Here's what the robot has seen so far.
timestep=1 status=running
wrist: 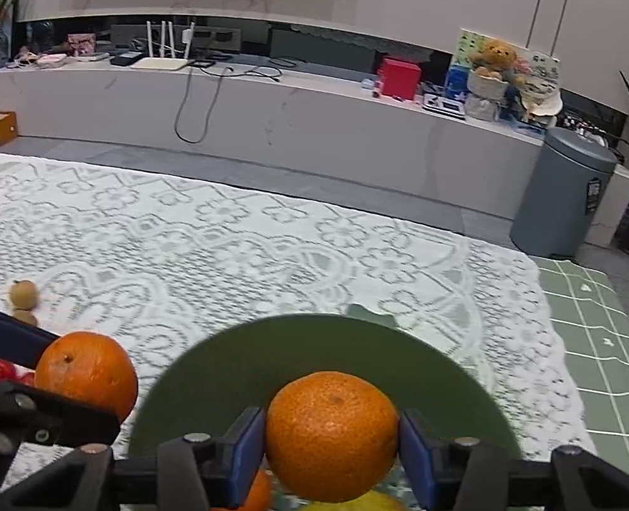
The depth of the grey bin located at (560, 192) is 1.3 metres.
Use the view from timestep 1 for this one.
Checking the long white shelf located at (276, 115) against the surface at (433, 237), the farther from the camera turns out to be the long white shelf located at (276, 115).
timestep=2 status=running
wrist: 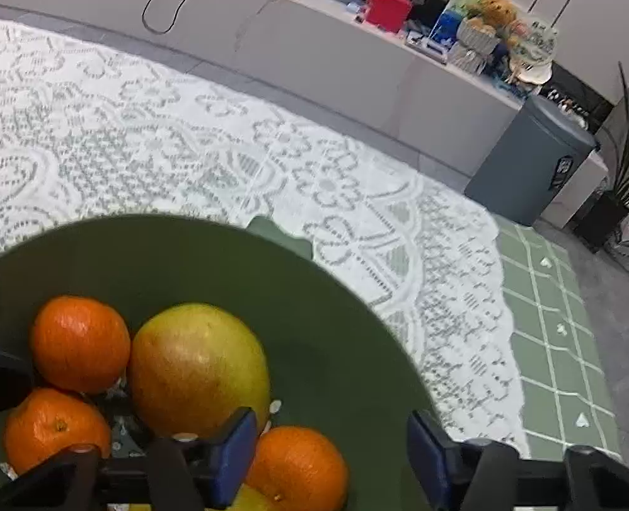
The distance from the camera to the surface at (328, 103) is 1.5 metres.
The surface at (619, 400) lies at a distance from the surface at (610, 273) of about 0.7 metres.
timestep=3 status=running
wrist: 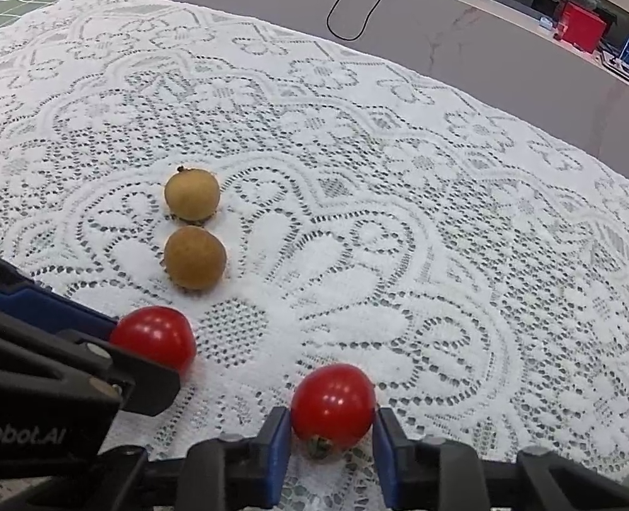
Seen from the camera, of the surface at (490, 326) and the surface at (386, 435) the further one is the surface at (490, 326).
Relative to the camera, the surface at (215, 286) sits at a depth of 0.2 metres.
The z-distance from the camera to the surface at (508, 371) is 0.2 metres.
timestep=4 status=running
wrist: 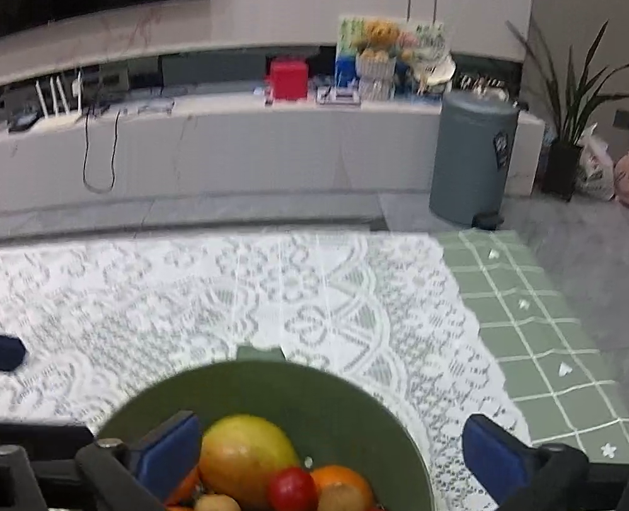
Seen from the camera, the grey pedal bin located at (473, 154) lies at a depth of 1.4 metres.
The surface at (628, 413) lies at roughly 0.3 metres from the camera.
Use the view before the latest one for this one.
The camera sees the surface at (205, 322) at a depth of 0.2 metres.
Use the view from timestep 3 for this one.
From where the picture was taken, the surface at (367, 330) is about 0.2 metres away.
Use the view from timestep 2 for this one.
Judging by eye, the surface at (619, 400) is 1.1 metres from the camera.
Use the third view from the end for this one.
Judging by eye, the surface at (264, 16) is 1.3 metres from the camera.
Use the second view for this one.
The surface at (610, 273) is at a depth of 1.6 metres.
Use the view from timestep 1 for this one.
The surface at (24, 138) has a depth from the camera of 1.7 metres.
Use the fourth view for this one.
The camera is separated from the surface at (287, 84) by 1.6 metres.
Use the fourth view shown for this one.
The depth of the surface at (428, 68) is 1.6 metres.
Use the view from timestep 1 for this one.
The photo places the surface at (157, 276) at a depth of 0.4 metres.
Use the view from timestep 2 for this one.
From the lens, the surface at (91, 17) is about 1.4 metres away.
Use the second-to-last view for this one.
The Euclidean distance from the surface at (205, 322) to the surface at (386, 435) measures 0.1 metres.
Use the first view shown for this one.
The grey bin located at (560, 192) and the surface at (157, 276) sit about 1.2 metres from each other.
